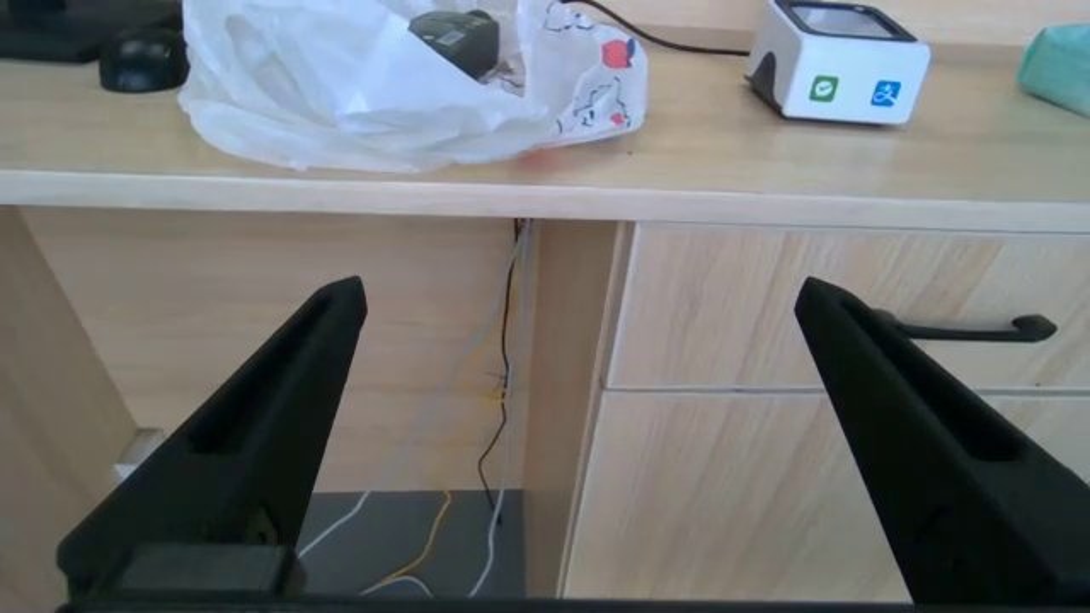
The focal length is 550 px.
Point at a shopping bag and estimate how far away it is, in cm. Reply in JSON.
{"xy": [375, 85], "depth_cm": 22.6}
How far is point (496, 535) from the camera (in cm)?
105.8
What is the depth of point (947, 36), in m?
0.649
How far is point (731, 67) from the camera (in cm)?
49.7
